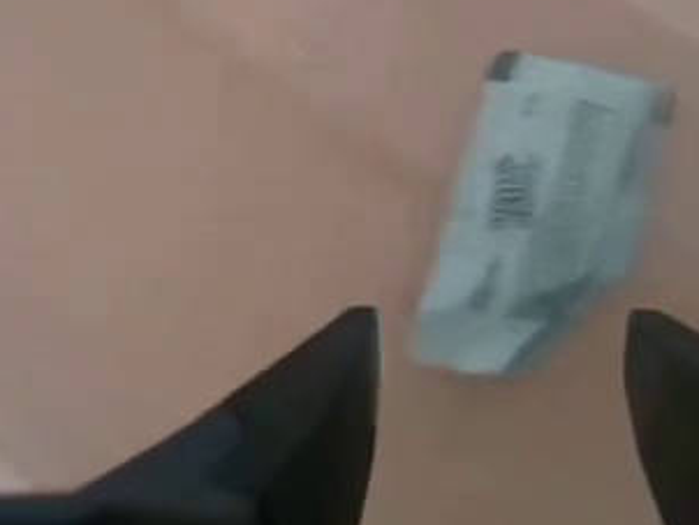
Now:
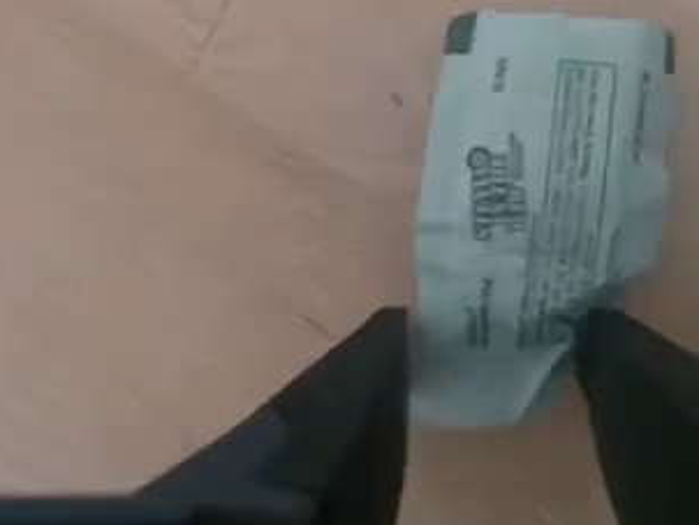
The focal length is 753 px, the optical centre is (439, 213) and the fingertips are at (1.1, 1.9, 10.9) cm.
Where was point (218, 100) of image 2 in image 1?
[318, 104]
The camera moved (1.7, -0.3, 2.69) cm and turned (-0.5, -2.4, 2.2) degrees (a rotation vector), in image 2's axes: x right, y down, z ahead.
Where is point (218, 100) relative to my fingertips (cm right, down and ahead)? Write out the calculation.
Same point in image 1: (318, 104)
Lens distortion: small
Without the rotation = (318, 104) rotated by (0.5, 2.4, -2.2) degrees = (346, 102)
Disparity in x = 346 − 218 = 128 px
Pixels from centre = 346 − 439 = -93 px
Depth = (focal length × move right − pixels from centre × move ahead) / disparity = (753 × 1.7 − (-93) × 2.69) / 128 = (1280.1 − (-250.17)) / 128 = 1530.27 / 128 = 12.0 cm
Right of the camera = (x − centre x) × depth / focal length = (218 − 439) × 12.0 / 753 = -3.5 cm
Down from the camera = (y − centre y) × depth / focal length = (100 − 213) × 12.0 / 753 = -1.8 cm
From the fingertips = (right, down, depth) − fingertips = (-3.5, -1.8, 12.0) − (1.1, 1.9, 10.9) = (-4.6, -3.7, 1.1) cm
Between the fingers? no
